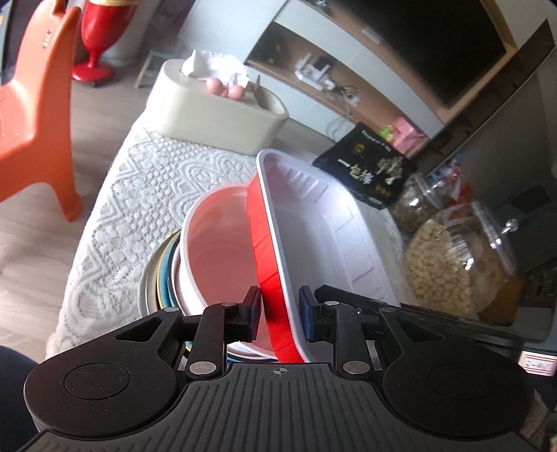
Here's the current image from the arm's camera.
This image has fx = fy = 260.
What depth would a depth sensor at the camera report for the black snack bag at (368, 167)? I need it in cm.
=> ~57.5 cm
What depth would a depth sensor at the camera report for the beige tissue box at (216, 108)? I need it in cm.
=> ~36.3 cm
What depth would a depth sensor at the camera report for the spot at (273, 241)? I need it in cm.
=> ~14.6 cm
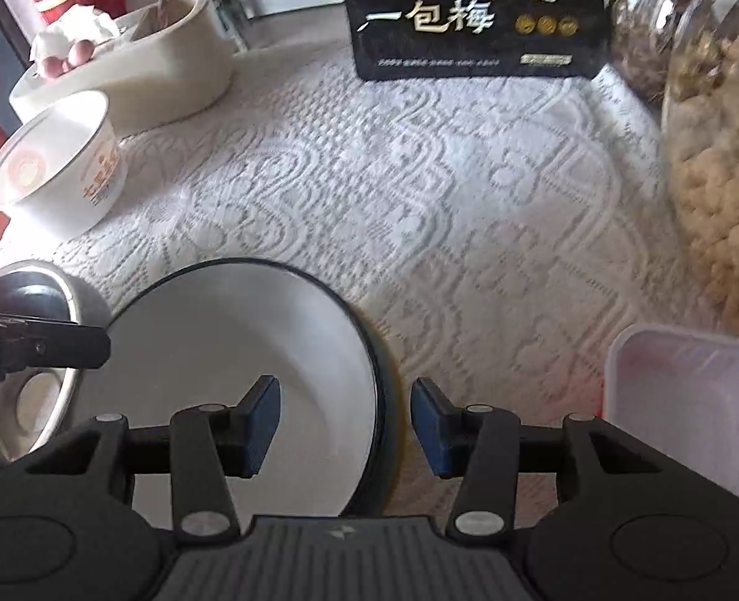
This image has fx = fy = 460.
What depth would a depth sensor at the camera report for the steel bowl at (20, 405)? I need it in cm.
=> ~26.9 cm
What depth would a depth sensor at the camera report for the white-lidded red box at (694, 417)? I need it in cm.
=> ~21.7 cm
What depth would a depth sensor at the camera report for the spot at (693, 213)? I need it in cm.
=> ~22.1 cm
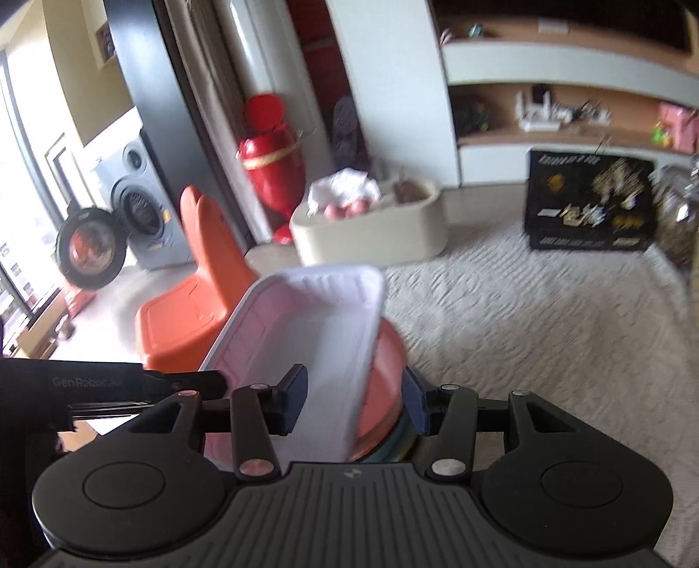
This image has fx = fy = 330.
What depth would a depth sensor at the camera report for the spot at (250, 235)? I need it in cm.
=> ~161.6 cm
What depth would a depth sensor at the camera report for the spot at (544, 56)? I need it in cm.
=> ~104.1 cm
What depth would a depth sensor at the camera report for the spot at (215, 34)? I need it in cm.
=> ~105.6 cm
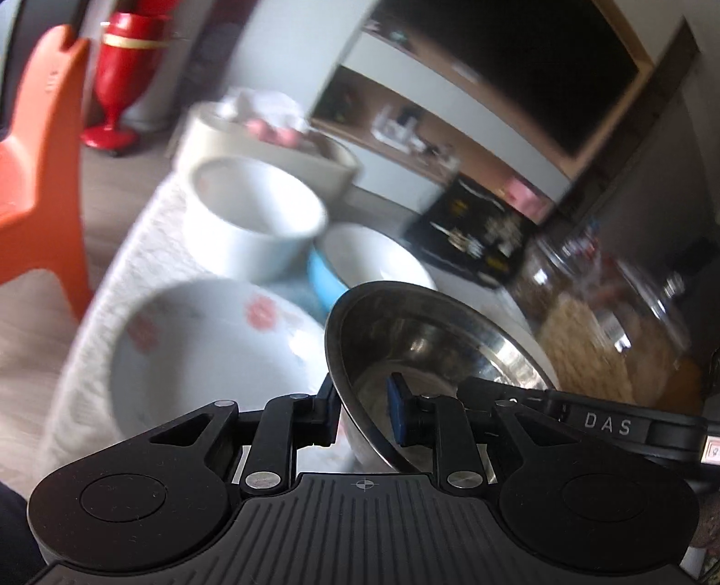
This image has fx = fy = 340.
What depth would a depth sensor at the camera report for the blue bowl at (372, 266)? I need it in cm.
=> ~41.0 cm
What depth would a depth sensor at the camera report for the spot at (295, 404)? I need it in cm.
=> ~9.8 cm
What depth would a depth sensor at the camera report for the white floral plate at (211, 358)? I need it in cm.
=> ~25.4 cm
